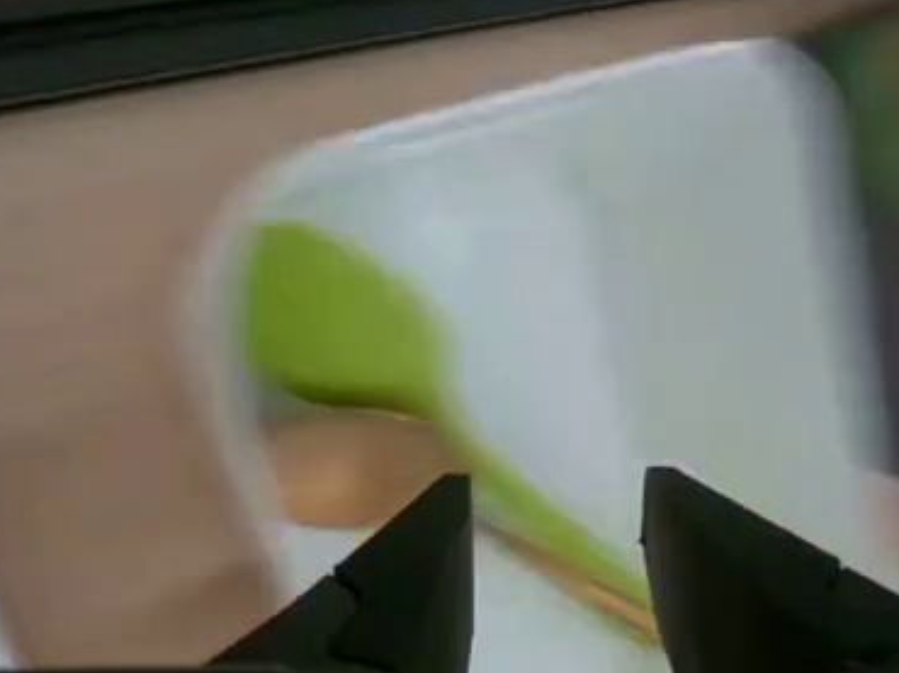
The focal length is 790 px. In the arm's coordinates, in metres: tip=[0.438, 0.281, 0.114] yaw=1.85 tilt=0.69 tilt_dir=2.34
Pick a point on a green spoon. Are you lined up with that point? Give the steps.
Green spoon: at (351, 341)
Going straight down, the gripper lands at: (279, 424)
Offset right in the picture ≈ 0.014 m
Offset up in the picture ≈ 0.020 m
Picture right, in the arm's axes = (cos(yaw), sin(yaw)) = (cos(1.85), sin(1.85)) = (-0.276, 0.961)
Picture up, in the arm's axes = (-sin(yaw), cos(yaw)) = (-0.961, -0.276)
Move = offset right × picture right + offset up × picture up = 0.014 × (-0.276, 0.961) + 0.020 × (-0.961, -0.276) = (-0.023, 0.008) m
Target = tip + move = (0.438, 0.281) + (-0.023, 0.008) = (0.415, 0.289) m
Distance to move = √((-0.023)² + 0.008²) = 0.024 m
Lined up (within 0.02 m)? 0.024 ≥ 0.02, so no
